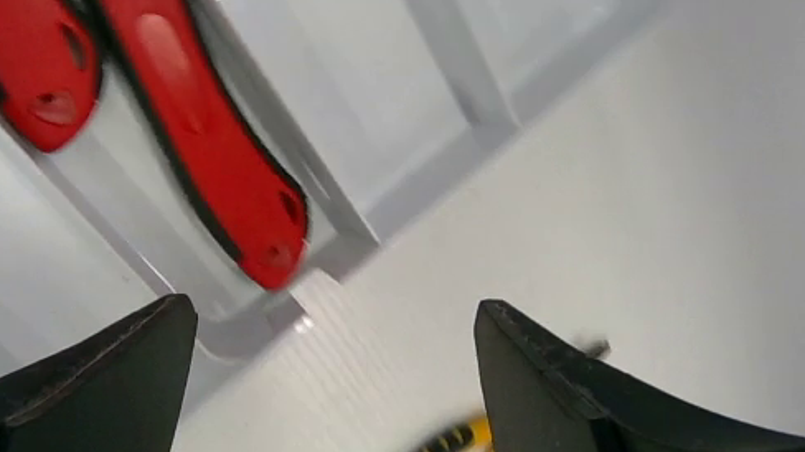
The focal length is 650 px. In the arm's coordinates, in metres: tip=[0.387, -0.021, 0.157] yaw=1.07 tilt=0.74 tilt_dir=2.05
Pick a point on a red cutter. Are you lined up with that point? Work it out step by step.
Red cutter: at (23, 37)
Where the gripper would land if lowered straight down: (207, 204)
Gap right in the image ~ -0.057 m
Gap up in the image ~ 0.062 m
Image right, in the arm's axes = (cos(yaw), sin(yaw)) = (cos(1.07), sin(1.07)) = (0.480, 0.877)
Image up, in the arm's axes = (-sin(yaw), cos(yaw)) = (-0.877, 0.480)
Move = gap right * image right + gap up * image up = -0.057 * (0.480, 0.877) + 0.062 * (-0.877, 0.480) = (-0.082, -0.020) m
Target = tip + move = (0.387, -0.021) + (-0.082, -0.020) = (0.305, -0.041) m
Distance to move = sqrt((-0.082)**2 + (-0.020)**2) = 0.084 m
Lined up (within 0.02 m)? 0.084 >= 0.02, so no
